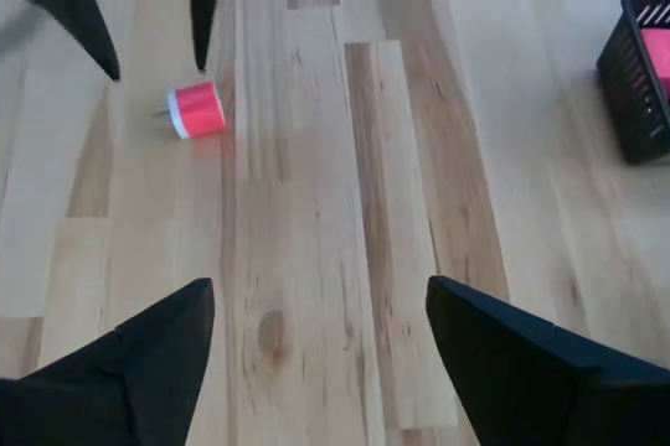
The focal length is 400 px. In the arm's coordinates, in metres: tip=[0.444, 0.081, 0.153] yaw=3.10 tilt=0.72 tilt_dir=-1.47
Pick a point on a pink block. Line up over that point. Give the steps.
Pink block: at (661, 55)
Where the gripper would land: (338, 339)
Error right in the image ≈ 0.214 m
Error up in the image ≈ 0.174 m
Image right, in the arm's axes = (cos(yaw), sin(yaw)) = (cos(3.10), sin(3.10)) = (-0.999, 0.042)
Image up, in the arm's axes = (-sin(yaw), cos(yaw)) = (-0.042, -0.999)
Move = error right × image right + error up × image up = 0.214 × (-0.999, 0.042) + 0.174 × (-0.042, -0.999) = (-0.221, -0.165) m
New position = tip + move = (0.444, 0.081) + (-0.221, -0.165) = (0.223, -0.084) m
Length of the move = √((-0.221)² + (-0.165)²) = 0.276 m
Already lined up (within 0.02 m)? 0.276 ≥ 0.02, so no
